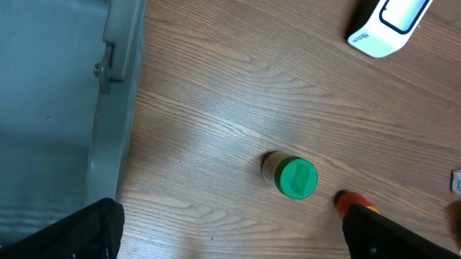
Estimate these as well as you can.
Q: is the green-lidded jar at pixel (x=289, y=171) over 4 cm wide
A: yes
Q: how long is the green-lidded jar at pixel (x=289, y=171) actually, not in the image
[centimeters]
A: roughly 9.8 cm
